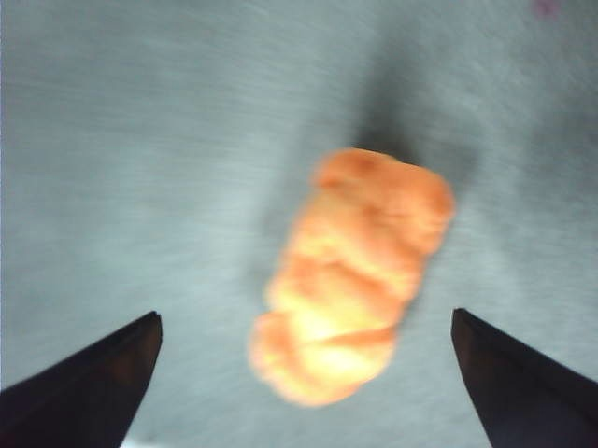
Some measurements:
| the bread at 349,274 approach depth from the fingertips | 3.6 centimetres |
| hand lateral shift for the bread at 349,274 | right by 1.5 centimetres |
